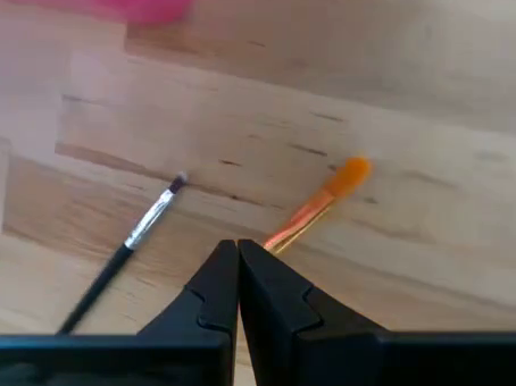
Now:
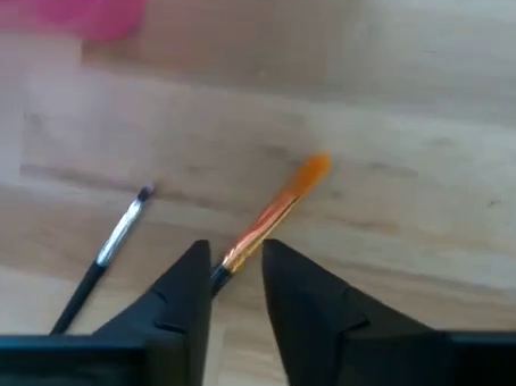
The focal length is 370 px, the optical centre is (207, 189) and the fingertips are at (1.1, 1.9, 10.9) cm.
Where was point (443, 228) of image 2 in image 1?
[478, 244]
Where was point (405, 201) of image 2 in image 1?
[441, 213]
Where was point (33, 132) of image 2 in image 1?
[71, 112]
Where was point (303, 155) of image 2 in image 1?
[342, 157]
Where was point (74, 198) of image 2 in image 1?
[107, 181]
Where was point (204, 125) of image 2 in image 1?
[244, 119]
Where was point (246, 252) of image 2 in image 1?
[274, 251]
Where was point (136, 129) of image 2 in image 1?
[175, 118]
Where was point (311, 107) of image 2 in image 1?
[357, 108]
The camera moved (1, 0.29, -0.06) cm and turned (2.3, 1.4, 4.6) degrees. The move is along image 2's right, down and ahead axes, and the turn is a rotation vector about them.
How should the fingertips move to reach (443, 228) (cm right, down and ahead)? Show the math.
Match in image 1: (478, 244)
Lens distortion: small
Without the rotation = (478, 244) rotated by (-2.3, -1.4, -4.6) degrees = (470, 237)
Parallax in x = 470 - 443 = 27 px
Pixels from centre = 470 - 207 = 263 px
Depth = (focal length × move right - pixels from centre × move ahead) / parallax = (370 × 1 - 263 × (-0.06)) / 27 = (370 - (-15.78)) / 27 = 385.78 / 27 = 14.3 cm
Right of the camera = (x - centre x) × depth / focal length = (443 - 207) × 14.3 / 370 = 9.1 cm
Down from the camera = (y - centre y) × depth / focal length = (228 - 189) × 14.3 / 370 = 1.5 cm
From the fingertips = (right, down, depth) - fingertips = (9.1, 1.5, 14.3) - (1.1, 1.9, 10.9) = (8.0, -0.4, 3.4) cm
Between the fingers? no
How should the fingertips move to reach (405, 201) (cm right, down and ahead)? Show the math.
Match in image 1: (441, 213)
Lens distortion: small
Without the rotation = (441, 213) rotated by (-2.3, -1.4, -4.6) degrees = (431, 209)
Parallax in x = 431 - 405 = 26 px
Pixels from centre = 431 - 207 = 224 px
Depth = (focal length × move right - pixels from centre × move ahead) / parallax = (370 × 1 - 224 × (-0.06)) / 26 = (370 - (-13.44)) / 26 = 383.44 / 26 = 14.7 cm
Right of the camera = (x - centre x) × depth / focal length = (405 - 207) × 14.7 / 370 = 7.9 cm
Down from the camera = (y - centre y) × depth / focal length = (201 - 189) × 14.7 / 370 = 0.5 cm
From the fingertips = (right, down, depth) - fingertips = (7.9, 0.5, 14.7) - (1.1, 1.9, 10.9) = (6.8, -1.4, 3.8) cm
Between the fingers? no
